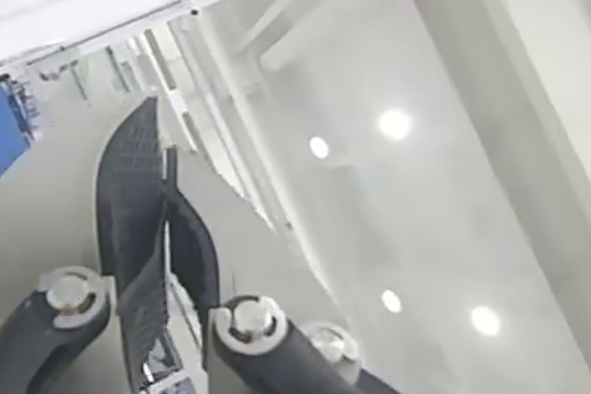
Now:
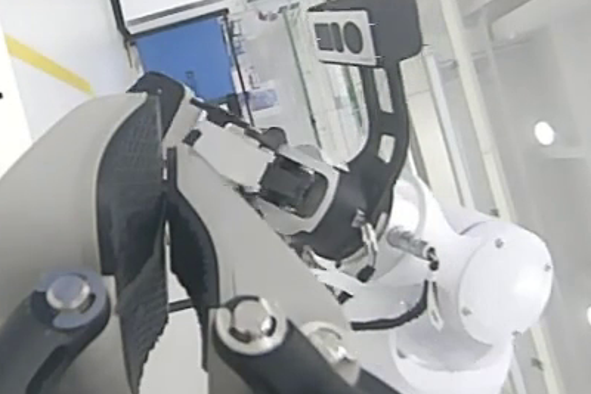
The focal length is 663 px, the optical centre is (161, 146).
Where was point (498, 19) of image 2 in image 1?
[263, 54]
